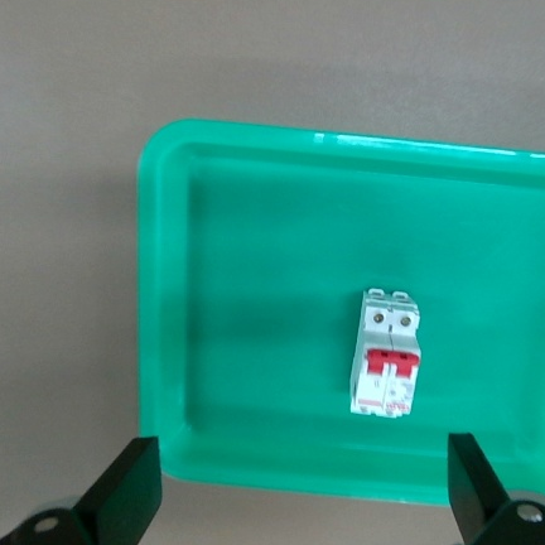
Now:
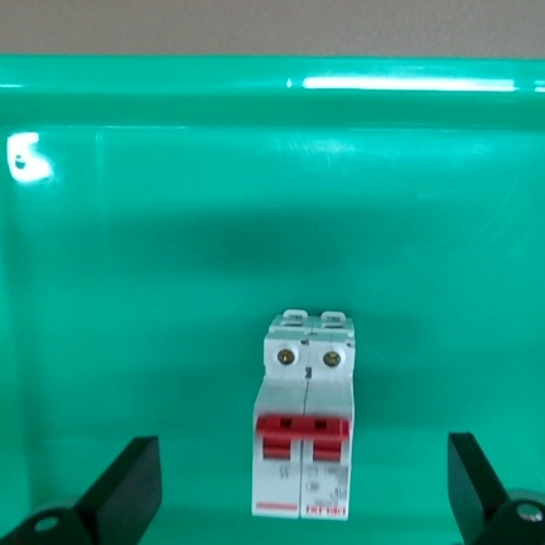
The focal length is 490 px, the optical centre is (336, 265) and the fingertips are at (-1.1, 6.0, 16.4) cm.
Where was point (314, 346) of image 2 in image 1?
[396, 313]
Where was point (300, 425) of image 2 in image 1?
[391, 357]
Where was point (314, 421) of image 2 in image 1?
[400, 355]
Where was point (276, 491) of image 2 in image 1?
[371, 393]
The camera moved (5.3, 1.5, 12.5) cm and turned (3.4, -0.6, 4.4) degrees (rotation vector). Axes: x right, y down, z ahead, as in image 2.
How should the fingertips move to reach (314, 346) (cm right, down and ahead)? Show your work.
Same point in image 1: (396, 313)
Lens distortion: small
Without the rotation = (396, 313) rotated by (-3.4, 0.6, -4.4) degrees = (406, 338)
Parallax in x = 406 - 314 = 92 px
Pixels from centre = 406 - 336 = 70 px
Depth = (focal length * move right - pixels from centre * move ahead) / parallax = (490 * 5.3 - 70 * 12.5) / 92 = (2597 - 875) / 92 = 1722 / 92 = 18.7 cm
Right of the camera = (x - centre x) * depth / focal length = (314 - 336) * 18.7 / 490 = -0.8 cm
Down from the camera = (y - centre y) * depth / focal length = (346 - 265) * 18.7 / 490 = 3.1 cm
From the fingertips = (right, down, depth) - fingertips = (-0.8, 3.1, 18.7) - (-1.1, 6.0, 16.4) = (0.3, -2.9, 2.3) cm
Is that point where the fingertips would close? no
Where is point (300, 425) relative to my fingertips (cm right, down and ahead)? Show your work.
Same point in image 1: (391, 357)
Lens distortion: small
Without the rotation = (391, 357) rotated by (-3.4, 0.6, -4.4) degrees = (405, 383)
Parallax in x = 405 - 300 = 105 px
Pixels from centre = 405 - 336 = 69 px
Depth = (focal length * move right - pixels from centre * move ahead) / parallax = (490 * 5.3 - 69 * 12.5) / 105 = (2597 - 862.5) / 105 = 1734.5 / 105 = 16.5 cm
Right of the camera = (x - centre x) * depth / focal length = (300 - 336) * 16.5 / 490 = -1.2 cm
Down from the camera = (y - centre y) * depth / focal length = (425 - 265) * 16.5 / 490 = 5.4 cm
From the fingertips = (right, down, depth) - fingertips = (-1.2, 5.4, 16.5) - (-1.1, 6.0, 16.4) = (-0.1, -0.6, 0.1) cm
Is that point where the fingertips would close? yes
